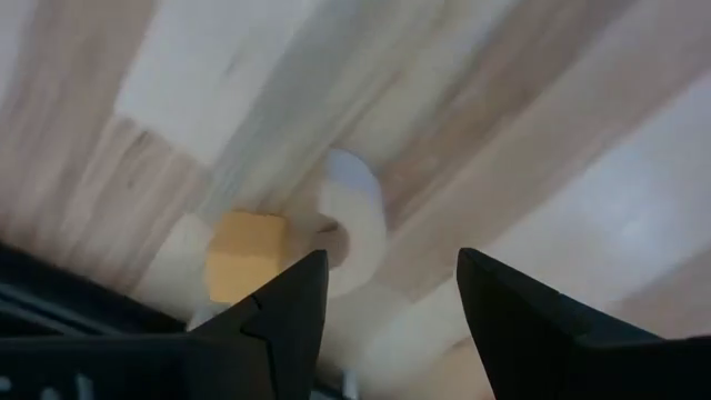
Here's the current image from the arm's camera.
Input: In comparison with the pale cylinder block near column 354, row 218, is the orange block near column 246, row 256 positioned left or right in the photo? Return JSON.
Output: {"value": "left"}
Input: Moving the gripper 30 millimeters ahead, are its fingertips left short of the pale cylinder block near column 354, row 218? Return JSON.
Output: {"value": true}
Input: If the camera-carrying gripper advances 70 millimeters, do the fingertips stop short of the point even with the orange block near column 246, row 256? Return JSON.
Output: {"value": false}
